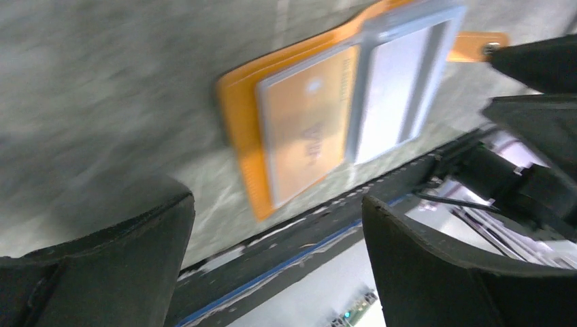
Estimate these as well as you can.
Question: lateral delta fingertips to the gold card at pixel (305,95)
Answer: Right by 0.6 inches

